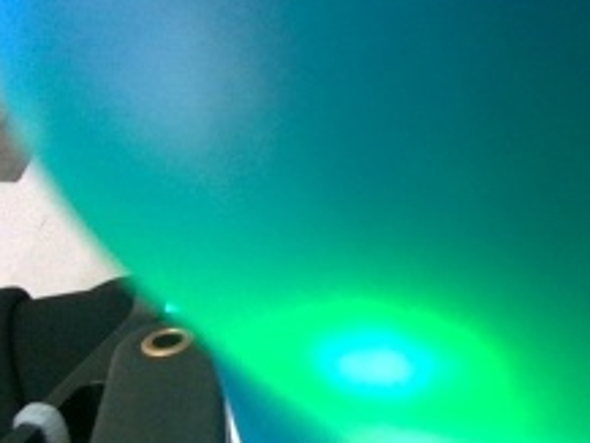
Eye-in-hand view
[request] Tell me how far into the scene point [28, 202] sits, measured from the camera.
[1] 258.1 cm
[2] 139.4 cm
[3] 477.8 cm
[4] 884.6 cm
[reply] 2
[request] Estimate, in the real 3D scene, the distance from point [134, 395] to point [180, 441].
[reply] 1.0 cm.
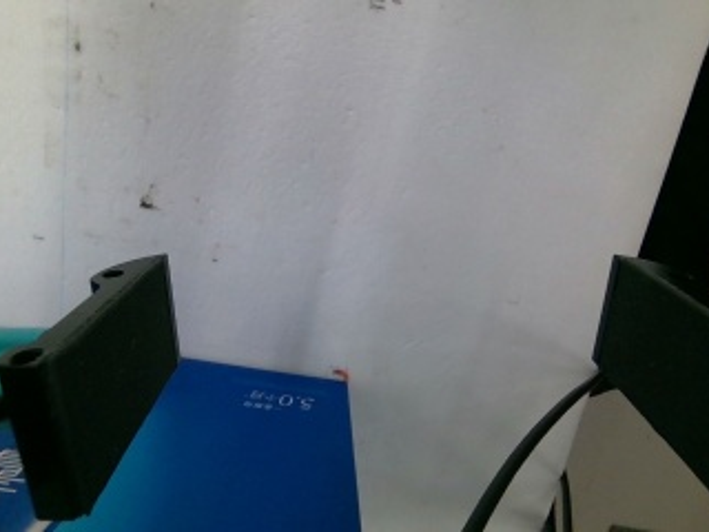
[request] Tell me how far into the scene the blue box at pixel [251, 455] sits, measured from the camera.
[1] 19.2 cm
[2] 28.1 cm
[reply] 1
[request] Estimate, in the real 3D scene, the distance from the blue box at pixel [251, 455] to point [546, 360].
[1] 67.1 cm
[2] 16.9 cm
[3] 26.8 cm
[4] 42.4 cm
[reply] 2
